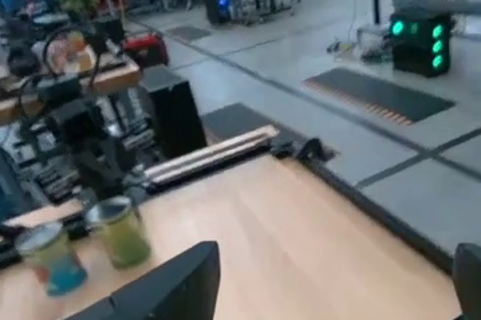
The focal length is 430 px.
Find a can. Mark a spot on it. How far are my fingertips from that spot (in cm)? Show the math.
Where the fingertips would meet: pixel (338, 261), depth: about 10.9 cm
Can: pixel (44, 248), depth: about 63.3 cm
Forward = object depth - fingertip depth = 63.3 - 10.9 = 52.4 cm
Right of the fingertips: about -38.5 cm
Down from the fingertips: about 7.0 cm
Total distance = sqrt(forward^2 + right^2 + down^2) = sqrt(52.4^2 + (-38.5)^2 + 7.0^2) = 65.4 cm
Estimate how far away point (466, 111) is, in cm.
300.2
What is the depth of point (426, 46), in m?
3.631
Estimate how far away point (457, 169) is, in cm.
241.1
